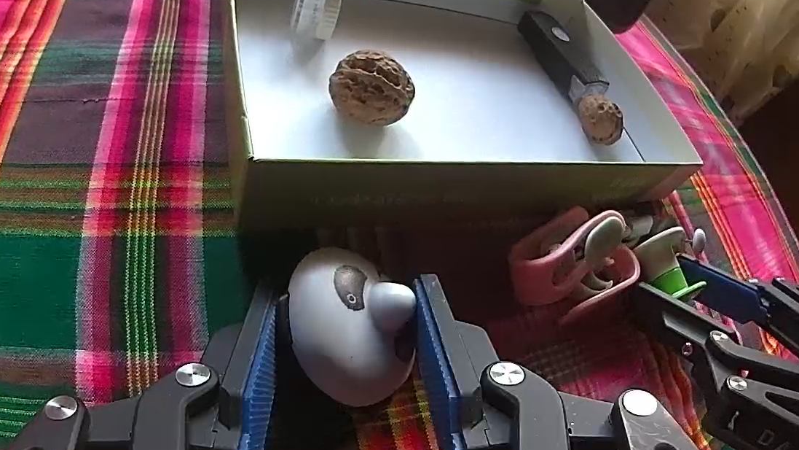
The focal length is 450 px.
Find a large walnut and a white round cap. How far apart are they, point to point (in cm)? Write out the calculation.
Large walnut: pixel (371, 87), depth ~ 15.6 cm
White round cap: pixel (317, 6), depth ~ 18.1 cm
Gap across the image ~ 4.5 cm
Depth gap = 18.1 - 15.6 = 2.5 cm
Total distance = sqrt(gap across the image**2 + depth gap**2) = sqrt(4.5**2 + 2.5**2) = 5.1 cm
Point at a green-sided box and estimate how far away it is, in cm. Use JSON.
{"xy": [420, 180], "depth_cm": 12.9}
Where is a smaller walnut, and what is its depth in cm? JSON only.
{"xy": [601, 117], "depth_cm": 20.5}
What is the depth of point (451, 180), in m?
0.132
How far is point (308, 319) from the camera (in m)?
0.100
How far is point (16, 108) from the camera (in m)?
0.135
